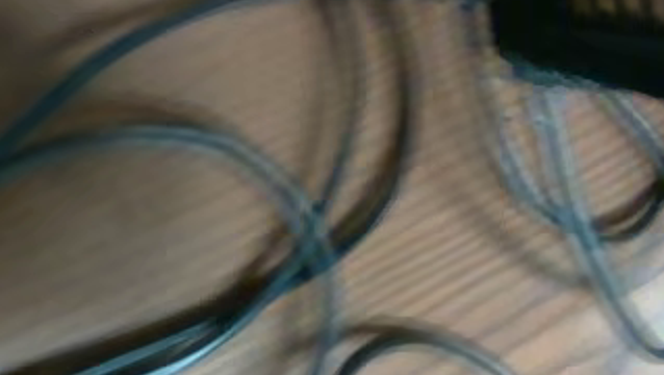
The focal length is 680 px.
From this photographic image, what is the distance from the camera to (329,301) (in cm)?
19.3

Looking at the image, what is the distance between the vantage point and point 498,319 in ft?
0.733

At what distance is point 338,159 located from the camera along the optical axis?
201 millimetres

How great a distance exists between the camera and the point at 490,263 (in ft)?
0.736

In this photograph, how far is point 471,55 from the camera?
0.758ft

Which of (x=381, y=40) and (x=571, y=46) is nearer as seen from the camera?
(x=571, y=46)

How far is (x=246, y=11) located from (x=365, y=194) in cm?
6.3

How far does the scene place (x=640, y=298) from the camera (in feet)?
0.841

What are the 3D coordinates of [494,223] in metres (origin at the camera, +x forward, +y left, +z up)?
(0.227, -0.051, -0.012)

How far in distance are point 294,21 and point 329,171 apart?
0.045 metres

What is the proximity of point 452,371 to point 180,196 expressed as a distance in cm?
10.1

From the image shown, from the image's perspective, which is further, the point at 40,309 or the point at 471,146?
the point at 471,146

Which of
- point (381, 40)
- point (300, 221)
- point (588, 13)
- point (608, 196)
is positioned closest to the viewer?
point (588, 13)

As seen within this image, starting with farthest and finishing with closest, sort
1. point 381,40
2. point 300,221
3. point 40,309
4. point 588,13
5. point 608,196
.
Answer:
point 608,196
point 381,40
point 300,221
point 40,309
point 588,13

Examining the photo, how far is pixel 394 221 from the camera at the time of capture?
208 millimetres

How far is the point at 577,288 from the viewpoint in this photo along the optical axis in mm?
242

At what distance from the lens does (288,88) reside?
195 millimetres

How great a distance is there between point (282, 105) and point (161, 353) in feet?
0.251

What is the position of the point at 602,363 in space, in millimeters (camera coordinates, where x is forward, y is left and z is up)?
(244, -91, -61)

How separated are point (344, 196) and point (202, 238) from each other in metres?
0.045

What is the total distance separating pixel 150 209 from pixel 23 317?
41 mm

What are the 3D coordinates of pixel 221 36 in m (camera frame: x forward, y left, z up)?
(0.187, 0.031, 0.042)

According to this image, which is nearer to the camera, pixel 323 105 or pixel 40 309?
pixel 40 309
